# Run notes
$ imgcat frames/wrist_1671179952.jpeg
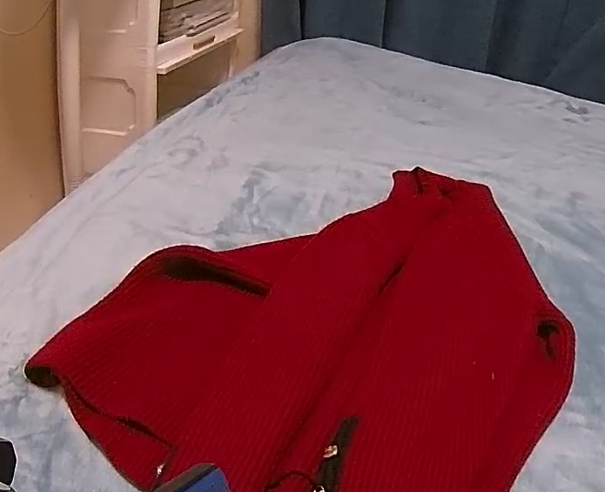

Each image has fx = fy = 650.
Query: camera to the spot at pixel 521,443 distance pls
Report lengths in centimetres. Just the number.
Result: 50.7
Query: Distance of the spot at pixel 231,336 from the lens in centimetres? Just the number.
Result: 60.1
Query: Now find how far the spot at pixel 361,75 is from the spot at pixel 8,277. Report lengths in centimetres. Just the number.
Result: 97.0
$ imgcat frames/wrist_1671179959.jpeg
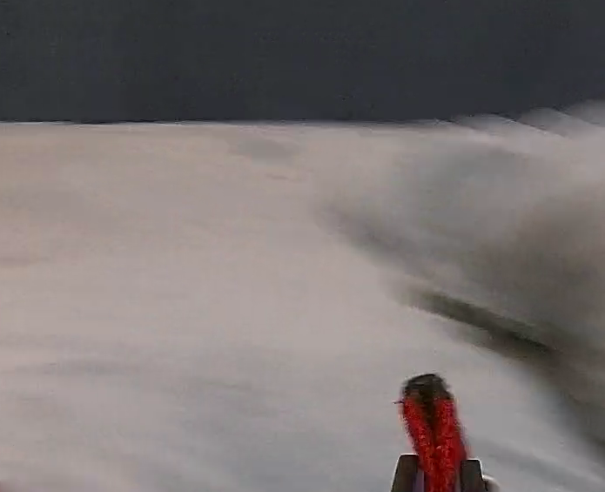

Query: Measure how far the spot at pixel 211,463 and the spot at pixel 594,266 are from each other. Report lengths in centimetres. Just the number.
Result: 35.6
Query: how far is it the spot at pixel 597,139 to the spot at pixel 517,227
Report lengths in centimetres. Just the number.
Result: 11.6
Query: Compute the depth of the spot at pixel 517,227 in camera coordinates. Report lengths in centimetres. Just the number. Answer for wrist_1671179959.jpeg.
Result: 58.8
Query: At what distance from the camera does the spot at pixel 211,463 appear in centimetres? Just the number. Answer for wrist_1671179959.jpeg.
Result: 50.6
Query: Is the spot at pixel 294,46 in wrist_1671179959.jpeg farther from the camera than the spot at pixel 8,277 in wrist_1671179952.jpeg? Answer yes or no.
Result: Yes
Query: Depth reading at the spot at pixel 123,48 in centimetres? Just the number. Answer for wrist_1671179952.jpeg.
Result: 132.4
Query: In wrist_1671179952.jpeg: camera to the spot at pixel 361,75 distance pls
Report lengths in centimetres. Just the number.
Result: 142.6
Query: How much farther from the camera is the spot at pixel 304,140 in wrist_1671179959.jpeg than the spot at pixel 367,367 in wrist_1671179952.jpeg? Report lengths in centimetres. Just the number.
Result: 58.7
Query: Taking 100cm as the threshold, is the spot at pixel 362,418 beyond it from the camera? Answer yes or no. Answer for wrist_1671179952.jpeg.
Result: No
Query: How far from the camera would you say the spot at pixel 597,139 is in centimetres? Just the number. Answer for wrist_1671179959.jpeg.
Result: 56.7
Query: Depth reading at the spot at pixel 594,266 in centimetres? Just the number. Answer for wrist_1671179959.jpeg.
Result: 50.0
